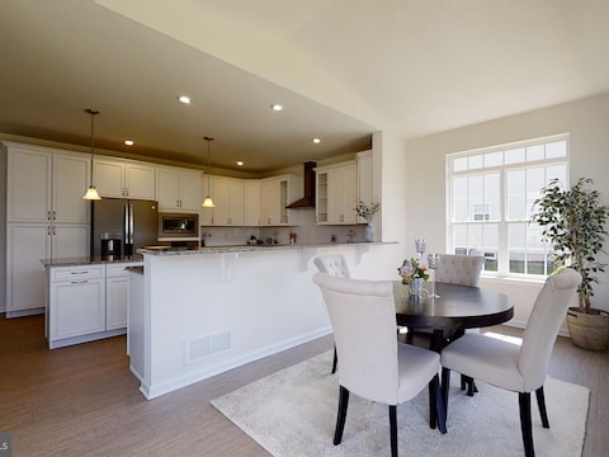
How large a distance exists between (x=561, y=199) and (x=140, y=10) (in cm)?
420

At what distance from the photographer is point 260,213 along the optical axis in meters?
7.20

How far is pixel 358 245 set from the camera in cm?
401

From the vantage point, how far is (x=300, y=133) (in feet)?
15.0

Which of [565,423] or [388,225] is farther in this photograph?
[388,225]

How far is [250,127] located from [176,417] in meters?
3.43

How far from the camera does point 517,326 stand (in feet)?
12.1

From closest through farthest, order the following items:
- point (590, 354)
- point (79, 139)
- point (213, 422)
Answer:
point (213, 422), point (590, 354), point (79, 139)

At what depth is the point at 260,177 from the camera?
7954mm

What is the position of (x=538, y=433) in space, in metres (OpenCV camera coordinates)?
(1.44, 1.26, 1.73)

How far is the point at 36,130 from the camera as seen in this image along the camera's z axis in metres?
4.96

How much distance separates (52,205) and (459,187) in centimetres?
602

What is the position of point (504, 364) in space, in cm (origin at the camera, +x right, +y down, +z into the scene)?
(116, 79, 166)

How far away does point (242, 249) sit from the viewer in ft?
9.49

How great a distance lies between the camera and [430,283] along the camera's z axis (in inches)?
108

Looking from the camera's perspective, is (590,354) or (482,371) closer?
(482,371)

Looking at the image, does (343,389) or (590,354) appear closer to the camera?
(343,389)

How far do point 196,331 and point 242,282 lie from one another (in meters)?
0.58

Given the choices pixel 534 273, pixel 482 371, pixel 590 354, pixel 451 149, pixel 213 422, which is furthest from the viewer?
pixel 451 149

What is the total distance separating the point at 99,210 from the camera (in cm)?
512

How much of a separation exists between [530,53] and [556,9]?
47cm

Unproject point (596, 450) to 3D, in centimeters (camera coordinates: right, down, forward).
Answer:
(166, 126, 156)

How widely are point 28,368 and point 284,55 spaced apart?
3.75 m
